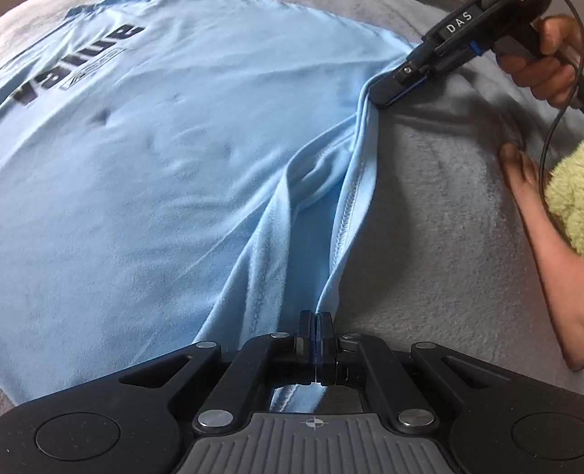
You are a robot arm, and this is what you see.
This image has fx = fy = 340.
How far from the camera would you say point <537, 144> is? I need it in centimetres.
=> 27.0 cm
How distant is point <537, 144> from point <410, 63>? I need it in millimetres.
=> 171 mm
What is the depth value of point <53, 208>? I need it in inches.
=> 7.0 in
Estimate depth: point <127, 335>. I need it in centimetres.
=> 14.3 cm
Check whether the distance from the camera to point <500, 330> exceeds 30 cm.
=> No
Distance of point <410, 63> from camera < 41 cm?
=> Yes
